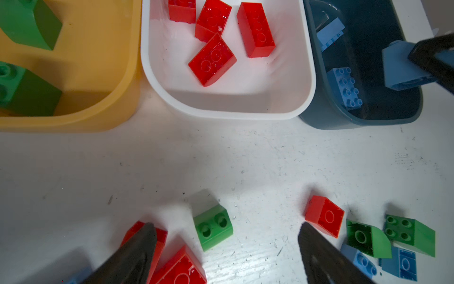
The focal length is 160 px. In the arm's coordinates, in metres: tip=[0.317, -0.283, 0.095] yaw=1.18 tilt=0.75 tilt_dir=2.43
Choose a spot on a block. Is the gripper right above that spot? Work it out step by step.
Block: at (253, 23)
Where the gripper would land: (203, 208)
Gap right in the picture: about 0.056 m
Gap up in the picture: about 0.213 m
Picture right, in the arm's axes = (cos(yaw), sin(yaw)) = (cos(1.18), sin(1.18)) = (0.381, 0.925)
Picture up, in the arm's axes = (-sin(yaw), cos(yaw)) = (-0.925, 0.381)
Move = gap right * picture right + gap up * picture up = 0.056 * (0.381, 0.925) + 0.213 * (-0.925, 0.381) = (-0.176, 0.133) m
New position = tip + move = (0.317, -0.283) + (-0.176, 0.133) = (0.141, -0.150) m
Length of the move = sqrt((-0.176)^2 + 0.133^2) = 0.221 m
Lined up (within 0.02 m)? 0.221 >= 0.02, so no
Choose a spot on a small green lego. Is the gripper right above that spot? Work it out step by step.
Small green lego: at (213, 224)
Where the gripper would land: (203, 208)
Gap right in the picture: about 0.006 m
Gap up in the picture: about -0.008 m
Picture right, in the arm's axes = (cos(yaw), sin(yaw)) = (cos(1.18), sin(1.18)) = (0.381, 0.925)
Picture up, in the arm's axes = (-sin(yaw), cos(yaw)) = (-0.925, 0.381)
Move = gap right * picture right + gap up * picture up = 0.006 * (0.381, 0.925) + (-0.008) * (-0.925, 0.381) = (0.010, 0.003) m
New position = tip + move = (0.317, -0.283) + (0.010, 0.003) = (0.327, -0.280) m
Length of the move = sqrt(0.010^2 + 0.003^2) = 0.010 m
Lined up (within 0.02 m)? 0.010 < 0.02, so yes
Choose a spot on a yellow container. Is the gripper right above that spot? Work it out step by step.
Yellow container: at (90, 66)
Where the gripper would land: (203, 208)
Gap right in the picture: about -0.123 m
Gap up in the picture: about 0.138 m
Picture right, in the arm's axes = (cos(yaw), sin(yaw)) = (cos(1.18), sin(1.18)) = (0.381, 0.925)
Picture up, in the arm's axes = (-sin(yaw), cos(yaw)) = (-0.925, 0.381)
Move = gap right * picture right + gap up * picture up = -0.123 * (0.381, 0.925) + 0.138 * (-0.925, 0.381) = (-0.175, -0.061) m
New position = tip + move = (0.317, -0.283) + (-0.175, -0.061) = (0.142, -0.344) m
Length of the move = sqrt((-0.175)^2 + (-0.061)^2) = 0.185 m
Lined up (within 0.02 m)? 0.185 >= 0.02, so no
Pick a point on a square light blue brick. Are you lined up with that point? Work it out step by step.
Square light blue brick: at (399, 265)
Where the gripper would land: (203, 208)
Gap right in the picture: about 0.246 m
Gap up in the picture: about -0.074 m
Picture right, in the arm's axes = (cos(yaw), sin(yaw)) = (cos(1.18), sin(1.18)) = (0.381, 0.925)
Picture up, in the arm's axes = (-sin(yaw), cos(yaw)) = (-0.925, 0.381)
Move = gap right * picture right + gap up * picture up = 0.246 * (0.381, 0.925) + (-0.074) * (-0.925, 0.381) = (0.162, 0.199) m
New position = tip + move = (0.317, -0.283) + (0.162, 0.199) = (0.479, -0.084) m
Length of the move = sqrt(0.162^2 + 0.199^2) = 0.257 m
Lined up (within 0.02 m)? 0.257 >= 0.02, so no
